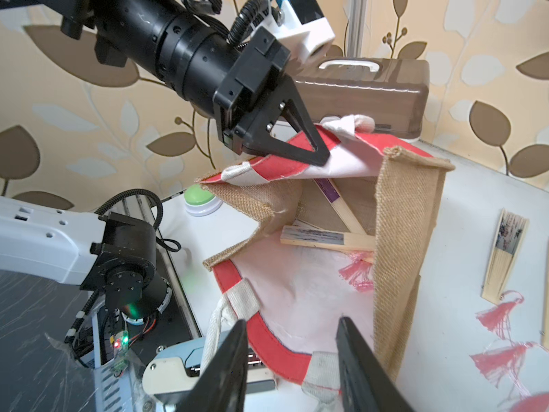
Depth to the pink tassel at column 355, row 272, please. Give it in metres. Around 0.383 m
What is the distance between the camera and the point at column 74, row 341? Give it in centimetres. Around 34.9 cm
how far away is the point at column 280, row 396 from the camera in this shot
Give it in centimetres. Around 29.0 cm
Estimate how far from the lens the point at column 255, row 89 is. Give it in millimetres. Around 170 mm
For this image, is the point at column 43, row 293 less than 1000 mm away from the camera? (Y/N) Y
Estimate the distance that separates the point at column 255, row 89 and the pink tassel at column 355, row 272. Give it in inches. Around 12.6 in
